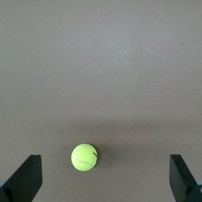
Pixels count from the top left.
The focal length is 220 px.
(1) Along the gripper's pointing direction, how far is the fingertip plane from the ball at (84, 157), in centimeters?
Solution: 34.8 cm forward.
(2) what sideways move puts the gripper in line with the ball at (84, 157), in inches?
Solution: 3.0 in to the left, more or less.
